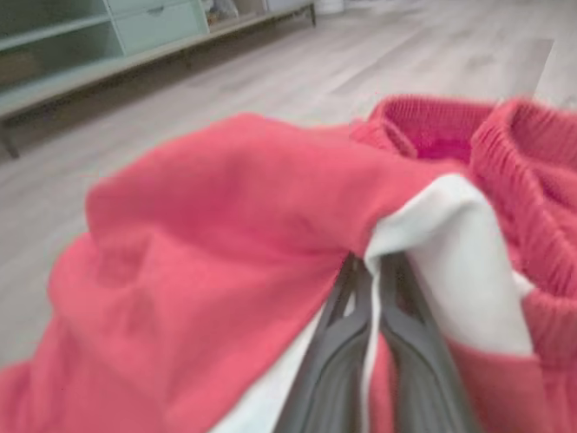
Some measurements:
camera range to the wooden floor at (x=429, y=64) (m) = 1.76
